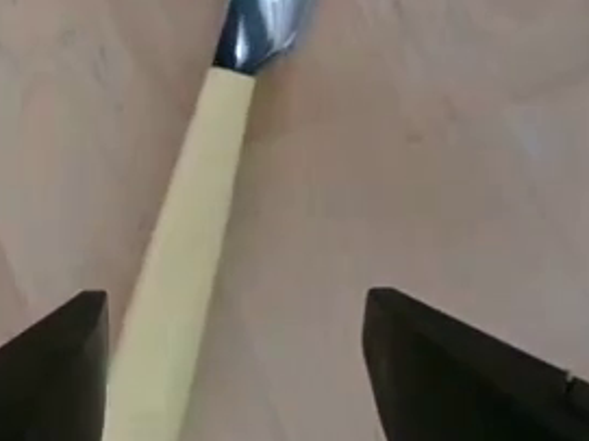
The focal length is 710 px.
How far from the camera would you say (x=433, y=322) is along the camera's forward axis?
9.4 cm

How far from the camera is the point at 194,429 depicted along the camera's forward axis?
166 millimetres

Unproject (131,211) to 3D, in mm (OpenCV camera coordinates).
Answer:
(-37, -2, 154)

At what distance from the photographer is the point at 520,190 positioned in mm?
150

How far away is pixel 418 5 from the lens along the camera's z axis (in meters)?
0.14

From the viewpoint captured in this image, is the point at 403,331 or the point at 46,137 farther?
the point at 46,137

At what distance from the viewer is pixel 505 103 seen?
0.15m

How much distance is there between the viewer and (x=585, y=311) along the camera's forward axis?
15.6 cm

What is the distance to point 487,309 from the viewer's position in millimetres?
156

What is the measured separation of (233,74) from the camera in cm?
14.1

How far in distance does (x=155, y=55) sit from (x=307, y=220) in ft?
0.16

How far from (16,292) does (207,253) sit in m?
0.05

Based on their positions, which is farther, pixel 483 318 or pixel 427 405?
pixel 483 318

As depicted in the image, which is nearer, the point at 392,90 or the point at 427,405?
the point at 427,405

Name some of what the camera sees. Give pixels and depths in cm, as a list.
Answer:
- pale-handled metal knife [185, 257]: 14.2 cm

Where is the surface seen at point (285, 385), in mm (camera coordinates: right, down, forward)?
(-3, 37, 162)

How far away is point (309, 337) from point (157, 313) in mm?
36

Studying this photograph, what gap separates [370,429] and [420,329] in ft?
0.26
